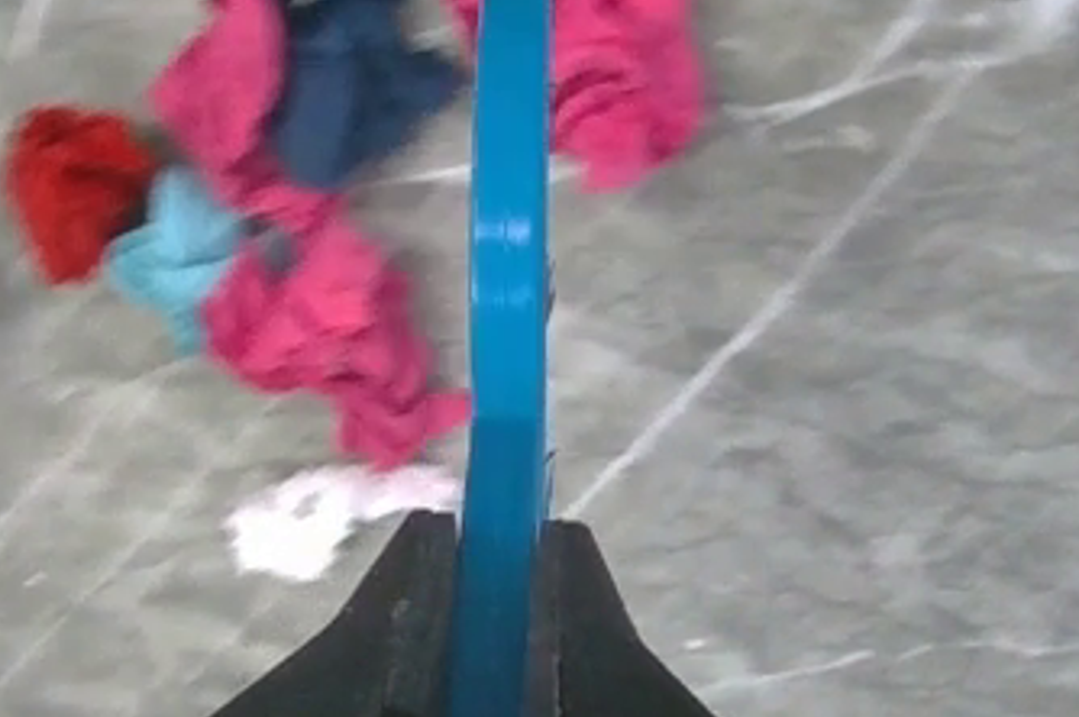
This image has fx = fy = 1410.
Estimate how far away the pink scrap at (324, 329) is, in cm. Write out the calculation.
True size ≈ 6.5 cm
Edges: (244, 249), (434, 439)
Size in the image = √((434 − 244)² + (439 − 249)²) = 269 px
Distance from the camera = focal length × true size / size in the image = 1410 × 6.5 / 269 = 34.1 cm
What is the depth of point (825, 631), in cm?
37.0
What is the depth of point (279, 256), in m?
0.336
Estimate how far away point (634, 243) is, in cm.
35.0
